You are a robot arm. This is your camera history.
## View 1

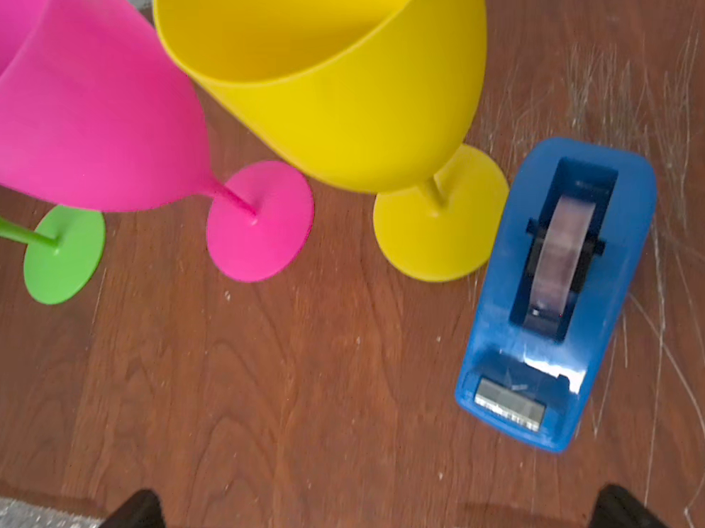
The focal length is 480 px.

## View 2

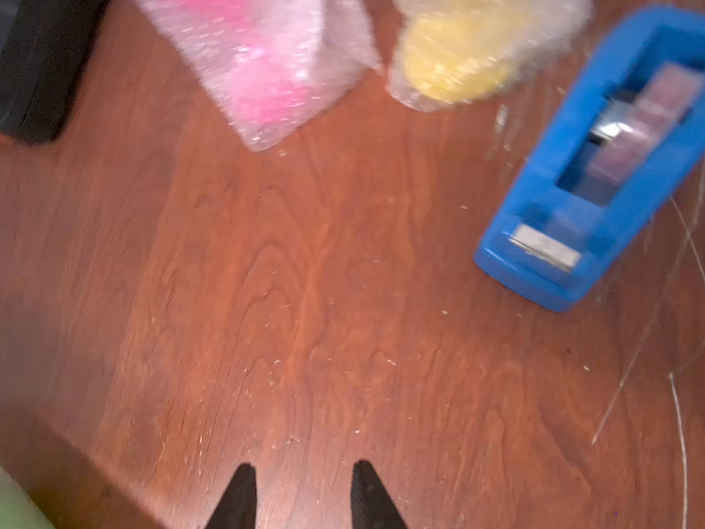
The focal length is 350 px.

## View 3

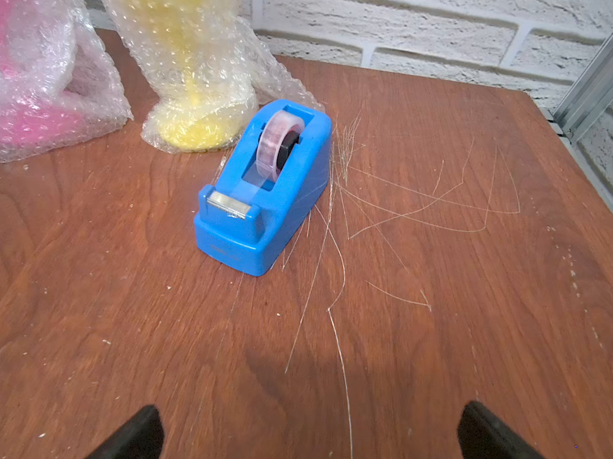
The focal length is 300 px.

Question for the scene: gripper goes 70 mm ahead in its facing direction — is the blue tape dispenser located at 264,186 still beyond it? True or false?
true
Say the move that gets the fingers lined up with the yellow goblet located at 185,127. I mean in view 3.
left by 102 mm, then up by 64 mm
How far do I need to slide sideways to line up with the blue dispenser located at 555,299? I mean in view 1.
right by 64 mm
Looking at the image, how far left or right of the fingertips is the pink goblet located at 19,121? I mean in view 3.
left by 206 mm
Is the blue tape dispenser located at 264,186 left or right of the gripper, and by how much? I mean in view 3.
left by 33 mm
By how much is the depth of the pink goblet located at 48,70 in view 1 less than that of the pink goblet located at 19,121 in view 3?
63 mm
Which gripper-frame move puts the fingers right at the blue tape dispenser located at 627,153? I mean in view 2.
right by 126 mm, then up by 68 mm, then forward by 87 mm
